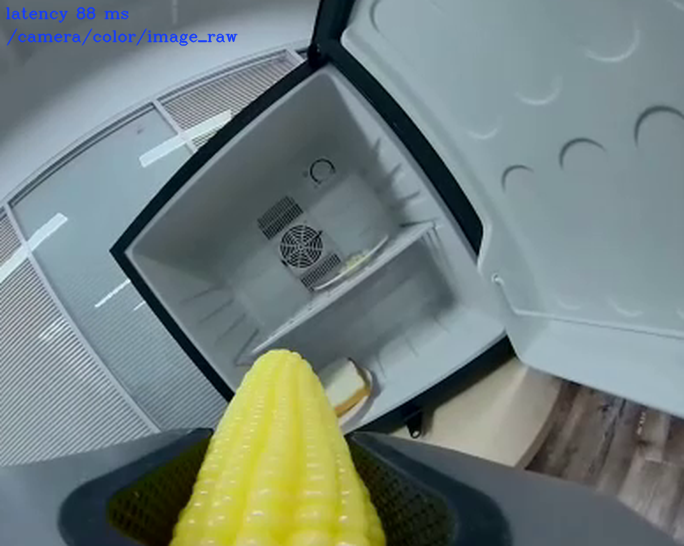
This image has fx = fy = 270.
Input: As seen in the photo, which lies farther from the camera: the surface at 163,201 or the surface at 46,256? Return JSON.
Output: {"result": "surface at 46,256"}
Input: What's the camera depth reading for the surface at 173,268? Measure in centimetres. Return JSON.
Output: {"result_cm": 38.1}
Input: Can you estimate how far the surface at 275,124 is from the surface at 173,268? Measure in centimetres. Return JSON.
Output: {"result_cm": 27.4}
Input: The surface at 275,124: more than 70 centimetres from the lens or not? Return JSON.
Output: {"result": false}
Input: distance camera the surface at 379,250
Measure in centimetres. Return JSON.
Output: {"result_cm": 41.2}
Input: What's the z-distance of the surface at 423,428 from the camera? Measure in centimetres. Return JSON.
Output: {"result_cm": 34.3}
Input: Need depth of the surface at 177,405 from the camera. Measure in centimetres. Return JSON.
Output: {"result_cm": 108.4}
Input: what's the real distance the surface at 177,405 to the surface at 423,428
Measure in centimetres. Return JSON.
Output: {"result_cm": 129.3}
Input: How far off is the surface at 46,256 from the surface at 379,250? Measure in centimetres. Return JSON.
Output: {"result_cm": 167.9}
